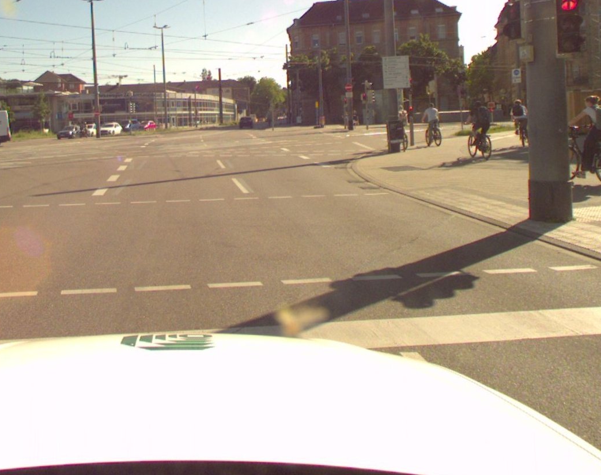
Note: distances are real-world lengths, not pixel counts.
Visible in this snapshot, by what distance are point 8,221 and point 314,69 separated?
72.4 meters

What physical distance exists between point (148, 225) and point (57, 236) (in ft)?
4.85

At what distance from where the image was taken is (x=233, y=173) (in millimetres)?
16490

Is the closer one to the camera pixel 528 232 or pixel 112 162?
pixel 528 232

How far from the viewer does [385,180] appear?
48.3 feet

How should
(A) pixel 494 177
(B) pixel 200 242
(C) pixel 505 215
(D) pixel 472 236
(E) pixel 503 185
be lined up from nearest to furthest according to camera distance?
(B) pixel 200 242 → (D) pixel 472 236 → (C) pixel 505 215 → (E) pixel 503 185 → (A) pixel 494 177

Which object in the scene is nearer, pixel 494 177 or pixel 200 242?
pixel 200 242

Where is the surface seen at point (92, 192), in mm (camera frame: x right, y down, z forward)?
(-4680, -902, 12100)

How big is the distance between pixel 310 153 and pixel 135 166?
26.1 feet

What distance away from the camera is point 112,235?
745 centimetres

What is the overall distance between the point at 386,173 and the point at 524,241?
8.25 metres

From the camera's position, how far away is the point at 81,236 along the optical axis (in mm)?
7320

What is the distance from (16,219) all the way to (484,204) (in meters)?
7.85

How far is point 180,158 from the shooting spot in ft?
69.5

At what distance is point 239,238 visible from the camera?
294 inches

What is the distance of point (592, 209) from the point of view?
9.75m

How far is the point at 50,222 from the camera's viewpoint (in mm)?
8409

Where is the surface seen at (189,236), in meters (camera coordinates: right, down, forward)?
(-1.49, 0.02, 7.52)

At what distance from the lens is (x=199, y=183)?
45.8 feet

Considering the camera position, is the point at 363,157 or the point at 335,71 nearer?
the point at 363,157

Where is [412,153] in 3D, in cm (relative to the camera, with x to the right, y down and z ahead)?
(395, -315, 2212)

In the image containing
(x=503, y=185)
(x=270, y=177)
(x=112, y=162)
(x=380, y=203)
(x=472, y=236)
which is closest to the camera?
(x=472, y=236)

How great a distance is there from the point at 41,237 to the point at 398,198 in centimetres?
696
